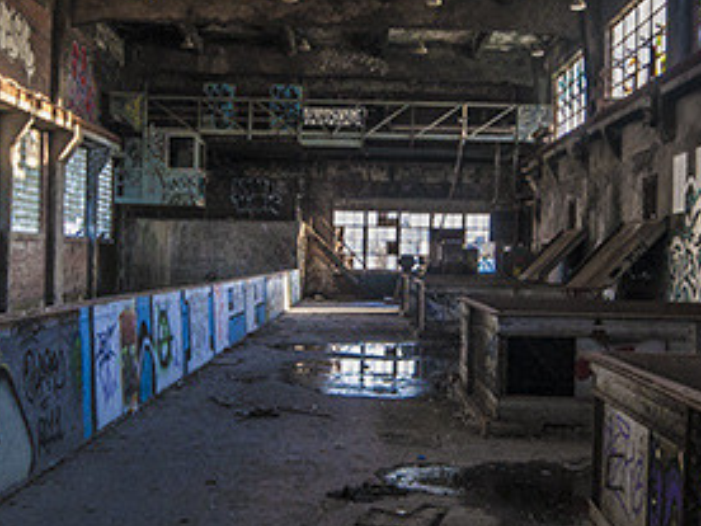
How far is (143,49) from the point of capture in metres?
24.4

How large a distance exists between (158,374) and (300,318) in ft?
35.5

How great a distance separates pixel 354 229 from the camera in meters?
30.8

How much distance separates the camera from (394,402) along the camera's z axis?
9.35 meters

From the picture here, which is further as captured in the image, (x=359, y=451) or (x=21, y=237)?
(x=21, y=237)

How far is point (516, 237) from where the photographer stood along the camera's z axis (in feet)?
88.0

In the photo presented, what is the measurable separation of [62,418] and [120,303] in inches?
69.0

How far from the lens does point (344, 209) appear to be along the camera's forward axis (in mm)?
30512

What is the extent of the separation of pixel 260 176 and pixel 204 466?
79.4ft

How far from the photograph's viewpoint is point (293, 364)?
12242mm

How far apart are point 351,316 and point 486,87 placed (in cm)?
911

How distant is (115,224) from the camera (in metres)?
24.9

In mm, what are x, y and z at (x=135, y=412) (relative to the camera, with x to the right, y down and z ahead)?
(-2136, 1490, 8433)

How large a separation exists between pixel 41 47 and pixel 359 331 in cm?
930

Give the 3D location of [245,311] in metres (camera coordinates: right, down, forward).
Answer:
(-1.99, 0.91, 15.99)

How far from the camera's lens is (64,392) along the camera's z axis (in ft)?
21.9

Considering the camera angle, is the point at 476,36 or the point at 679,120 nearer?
the point at 679,120

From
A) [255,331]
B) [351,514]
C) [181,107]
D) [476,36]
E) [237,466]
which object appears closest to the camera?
[351,514]

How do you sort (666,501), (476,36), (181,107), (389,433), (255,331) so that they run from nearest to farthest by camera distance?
(666,501) < (389,433) < (255,331) < (476,36) < (181,107)

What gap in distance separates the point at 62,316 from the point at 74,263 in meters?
15.5

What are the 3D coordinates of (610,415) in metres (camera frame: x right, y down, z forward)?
(1.26, 0.74, 4.06)

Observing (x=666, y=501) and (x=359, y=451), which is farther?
(x=359, y=451)

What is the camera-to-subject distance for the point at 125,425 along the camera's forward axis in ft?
25.8
